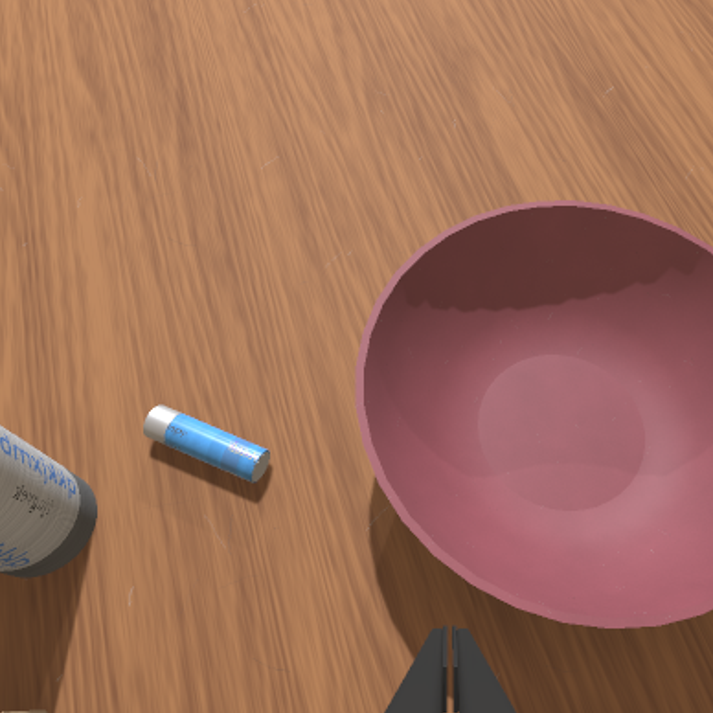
State the lateral offset of the battery @ (x=206, y=443) with respect to the gripper tips. A rough figure will do. My estimate is 10 centimetres left.
State the lateral offset of the bowl @ (x=590, y=414) with respect to the gripper tips. A rough figure will do. My estimate is 6 centimetres right.
State the lateral offset of point (x=322, y=331) with respect to the gripper tips. A rough figure will do. My estimate is 6 centimetres left.
